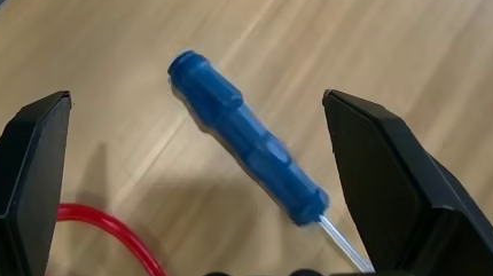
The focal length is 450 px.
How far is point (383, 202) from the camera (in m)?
0.096
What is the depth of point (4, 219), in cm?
7.9
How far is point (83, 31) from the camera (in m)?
0.209
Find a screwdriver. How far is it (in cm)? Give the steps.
Location: (214, 100)
Endpoints: (178, 58), (355, 266)
Size in pixels = sqrt((355 - 178)**2 + (266 - 58)**2) = 273 px
True size ~ 11.3 cm
Depth = focal length * true size / size in pixels = 450 * 11.3 / 273 = 18.6 cm
